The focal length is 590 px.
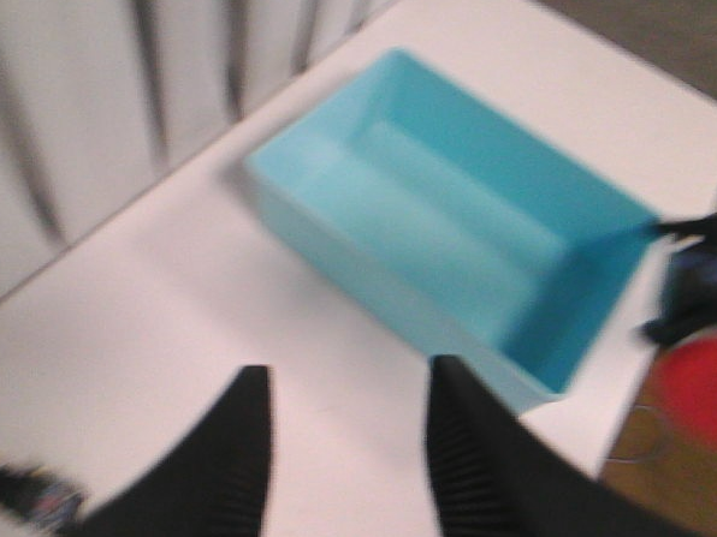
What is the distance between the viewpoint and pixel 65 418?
479mm

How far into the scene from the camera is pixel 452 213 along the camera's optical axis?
64.6 centimetres

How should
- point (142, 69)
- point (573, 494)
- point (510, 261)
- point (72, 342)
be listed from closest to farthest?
point (573, 494) < point (142, 69) < point (72, 342) < point (510, 261)

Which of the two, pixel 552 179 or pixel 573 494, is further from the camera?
pixel 552 179

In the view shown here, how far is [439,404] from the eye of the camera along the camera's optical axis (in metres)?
0.111

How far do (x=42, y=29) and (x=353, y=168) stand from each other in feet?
1.148

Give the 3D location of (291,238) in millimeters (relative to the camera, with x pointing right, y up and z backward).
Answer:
(-61, 27, -536)

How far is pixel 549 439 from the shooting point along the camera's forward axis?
0.543m

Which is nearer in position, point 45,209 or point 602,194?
point 45,209

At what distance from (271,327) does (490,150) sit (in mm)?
292

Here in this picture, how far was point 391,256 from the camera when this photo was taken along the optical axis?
0.602 metres

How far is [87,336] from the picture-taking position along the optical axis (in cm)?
51.4

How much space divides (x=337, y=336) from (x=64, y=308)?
0.240 metres

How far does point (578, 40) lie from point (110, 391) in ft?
2.514

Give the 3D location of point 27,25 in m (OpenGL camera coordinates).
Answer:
(-0.192, 0.141, -0.342)

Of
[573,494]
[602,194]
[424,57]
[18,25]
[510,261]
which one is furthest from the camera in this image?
[424,57]

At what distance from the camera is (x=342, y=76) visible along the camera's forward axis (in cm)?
72.2

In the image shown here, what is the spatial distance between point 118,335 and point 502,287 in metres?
0.369

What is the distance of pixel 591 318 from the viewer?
1.725 feet

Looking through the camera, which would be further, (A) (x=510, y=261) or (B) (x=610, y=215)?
(A) (x=510, y=261)

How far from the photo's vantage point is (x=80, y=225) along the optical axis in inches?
21.35

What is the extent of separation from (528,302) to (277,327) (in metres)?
0.256

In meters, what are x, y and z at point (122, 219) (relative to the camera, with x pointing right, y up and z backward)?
(-0.228, 0.048, -0.573)
